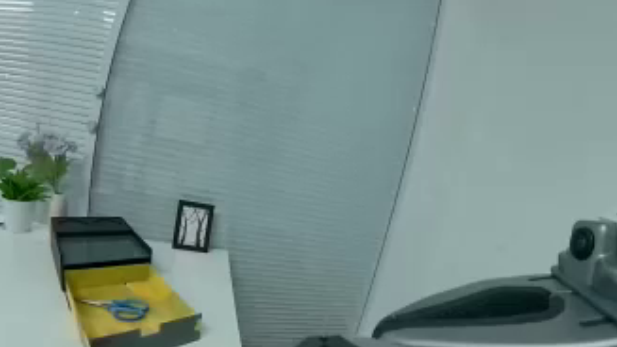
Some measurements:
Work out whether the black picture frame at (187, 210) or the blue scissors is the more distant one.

The black picture frame.

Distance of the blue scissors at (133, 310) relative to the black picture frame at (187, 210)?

~41.8 cm.

